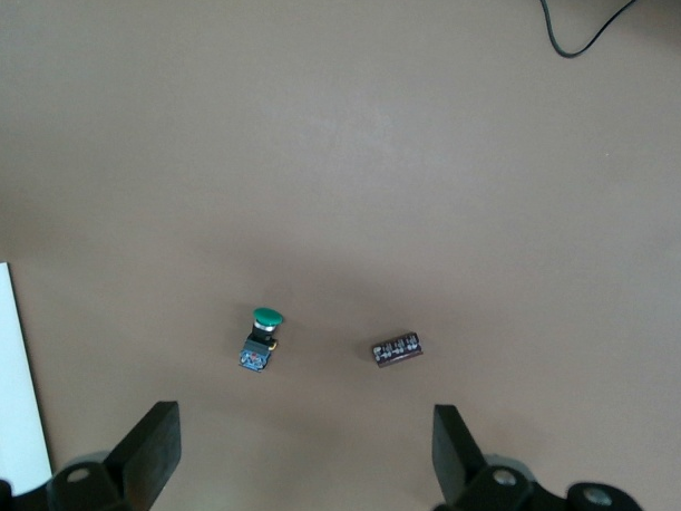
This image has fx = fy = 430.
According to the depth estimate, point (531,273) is 56.4 cm from the camera.
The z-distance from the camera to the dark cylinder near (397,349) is 56.3 cm.
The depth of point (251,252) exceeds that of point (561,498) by 47.2 cm.
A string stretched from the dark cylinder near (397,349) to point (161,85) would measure 45.7 cm.
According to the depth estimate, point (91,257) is 58.6 cm from the camera.
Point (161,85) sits 55.0 cm from the camera.
